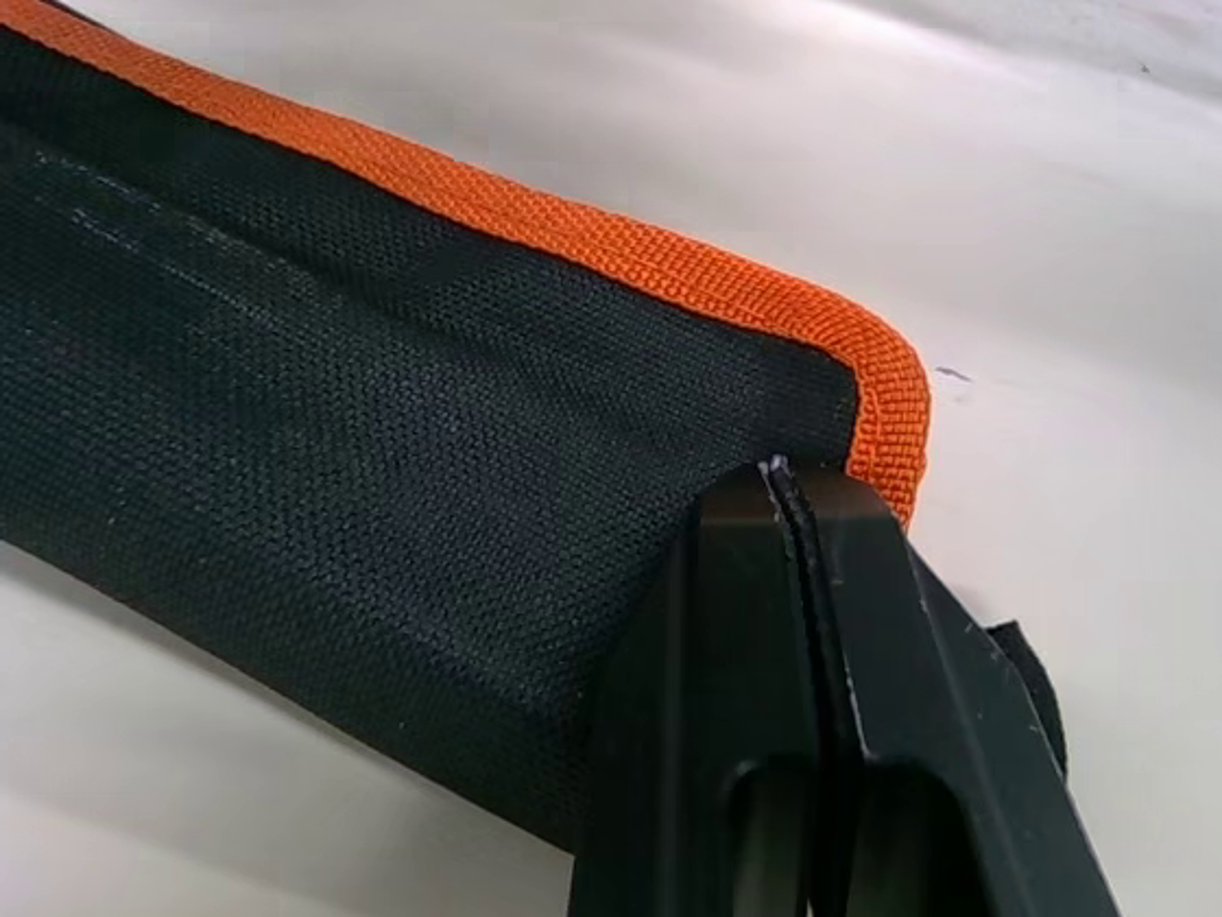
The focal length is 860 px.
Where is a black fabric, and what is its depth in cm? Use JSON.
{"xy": [361, 439], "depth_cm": 9.2}
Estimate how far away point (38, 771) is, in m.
0.083
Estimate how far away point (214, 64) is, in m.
0.139
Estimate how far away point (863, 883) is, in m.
0.058
